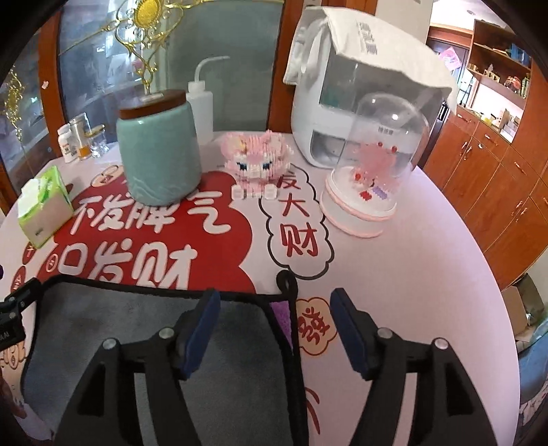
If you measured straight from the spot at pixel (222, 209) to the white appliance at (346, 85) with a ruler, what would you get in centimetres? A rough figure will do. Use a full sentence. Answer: The vector from the spot at pixel (222, 209) to the white appliance at (346, 85) has a length of 25 cm.
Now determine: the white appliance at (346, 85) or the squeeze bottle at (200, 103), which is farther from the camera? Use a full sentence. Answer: In terms of distance to the camera, between the white appliance at (346, 85) and the squeeze bottle at (200, 103) the larger belongs to the squeeze bottle.
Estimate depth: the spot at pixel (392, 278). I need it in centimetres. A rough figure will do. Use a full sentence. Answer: The spot at pixel (392, 278) lies at roughly 22 cm from the camera.
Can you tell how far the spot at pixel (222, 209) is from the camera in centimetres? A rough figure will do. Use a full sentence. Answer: Relative to the camera, the spot at pixel (222, 209) sits at a depth of 26 cm.
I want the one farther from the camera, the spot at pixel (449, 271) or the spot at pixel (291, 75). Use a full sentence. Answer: Between the spot at pixel (449, 271) and the spot at pixel (291, 75), the object deeper in the scene is the spot at pixel (291, 75).
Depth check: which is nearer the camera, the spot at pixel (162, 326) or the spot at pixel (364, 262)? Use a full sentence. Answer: Between the spot at pixel (162, 326) and the spot at pixel (364, 262), the one closer to the camera is the spot at pixel (162, 326).
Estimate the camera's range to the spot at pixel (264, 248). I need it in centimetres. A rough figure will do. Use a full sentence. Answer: The range from the camera to the spot at pixel (264, 248) is 23 cm.
